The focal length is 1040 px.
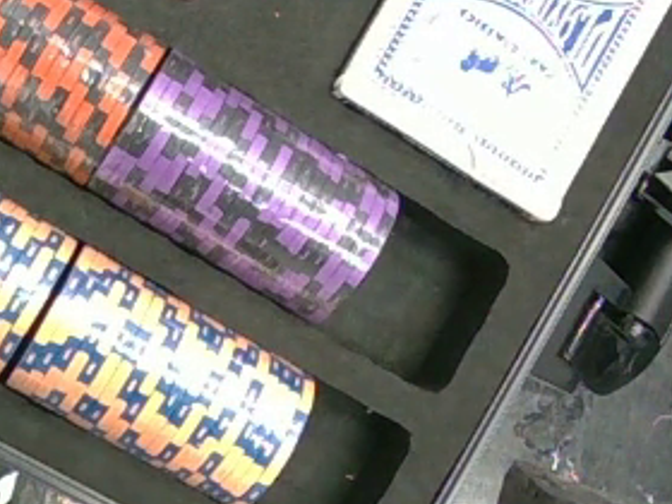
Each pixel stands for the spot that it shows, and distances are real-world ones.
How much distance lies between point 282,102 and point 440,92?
3.9cm

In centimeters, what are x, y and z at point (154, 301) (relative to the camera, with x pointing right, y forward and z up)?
(-4.4, 24.5, -1.2)

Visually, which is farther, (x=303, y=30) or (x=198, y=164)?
(x=303, y=30)

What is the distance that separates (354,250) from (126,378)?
62 millimetres

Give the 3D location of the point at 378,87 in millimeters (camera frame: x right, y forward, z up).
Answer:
(9, 263, 40)

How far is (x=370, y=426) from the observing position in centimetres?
28.3

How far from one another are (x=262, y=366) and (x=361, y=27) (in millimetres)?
88

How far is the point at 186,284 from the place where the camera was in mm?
255

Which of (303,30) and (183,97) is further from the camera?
(303,30)

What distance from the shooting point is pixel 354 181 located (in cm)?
25.5

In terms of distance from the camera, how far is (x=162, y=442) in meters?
0.24

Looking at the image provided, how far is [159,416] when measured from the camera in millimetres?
239

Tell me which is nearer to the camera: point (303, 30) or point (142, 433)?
point (142, 433)

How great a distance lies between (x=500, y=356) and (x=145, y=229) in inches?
3.92

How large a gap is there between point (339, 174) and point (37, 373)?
0.09 meters

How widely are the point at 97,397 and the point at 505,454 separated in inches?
6.04

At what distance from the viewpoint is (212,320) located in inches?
10.08

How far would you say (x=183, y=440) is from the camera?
0.793 feet

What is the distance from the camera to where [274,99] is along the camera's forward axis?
0.26m

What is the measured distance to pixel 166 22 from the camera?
254mm

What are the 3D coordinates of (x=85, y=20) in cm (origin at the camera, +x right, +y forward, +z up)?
(-5.7, 23.6, 5.2)
